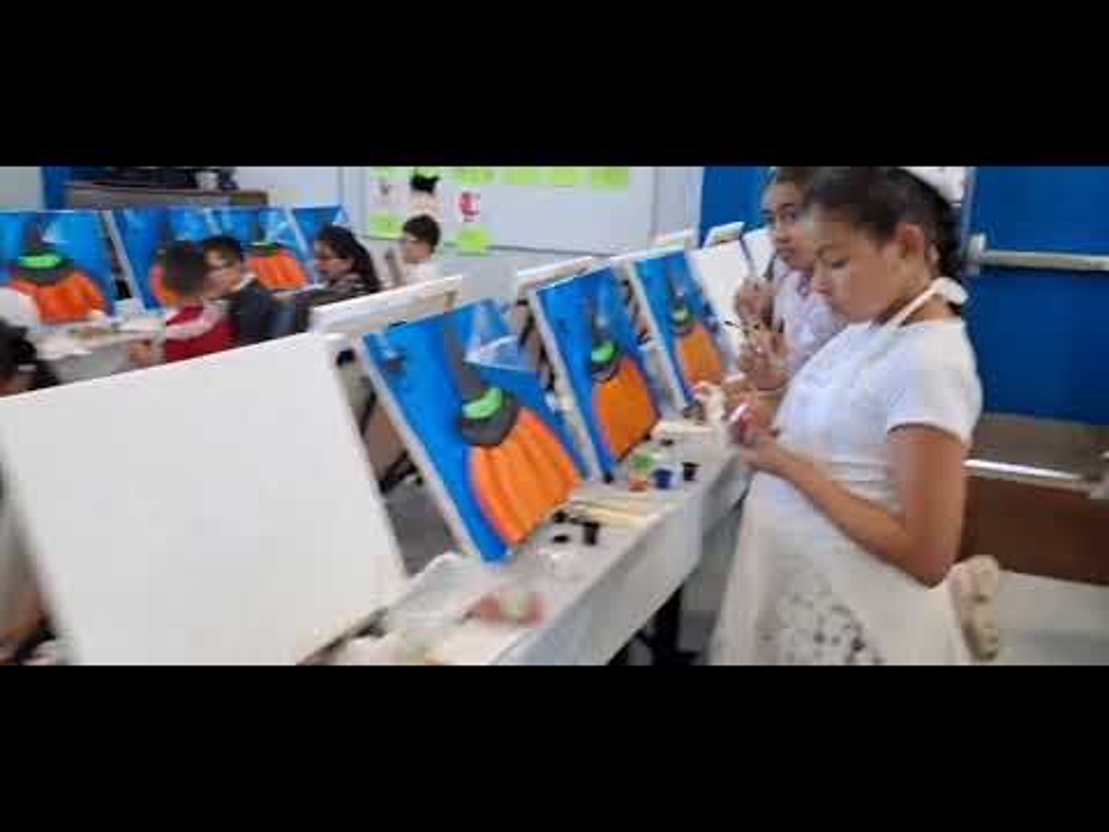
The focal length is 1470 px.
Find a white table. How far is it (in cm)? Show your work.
Position in the image: (611, 576)
Opposite edges: (447, 662), (747, 472)
Size in pixels = sqrt((747 - 447)**2 + (662 - 472)**2) = 355 px
True size ~ 68.0 cm
Depth = focal length * true size / size in pixels = 1470 * 68.0 / 355 = 281.6 cm
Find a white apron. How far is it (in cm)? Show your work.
Position in the image: (814, 555)
Opposite edges: (819, 662), (851, 333)
Size in pixels = sqrt((851 - 819)**2 + (662 - 333)**2) = 331 px
True size ~ 55.0 cm
Depth = focal length * true size / size in pixels = 1470 * 55.0 / 331 = 244.3 cm
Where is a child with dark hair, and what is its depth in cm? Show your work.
Position in the image: (862, 444)
Opposite edges: (825, 662), (904, 172)
Size in pixels = sqrt((904 - 825)**2 + (662 - 172)**2) = 496 px
True size ~ 79.4 cm
Depth = focal length * true size / size in pixels = 1470 * 79.4 / 496 = 235.3 cm
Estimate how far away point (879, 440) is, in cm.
233.7
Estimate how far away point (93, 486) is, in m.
2.07
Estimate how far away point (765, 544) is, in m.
2.55
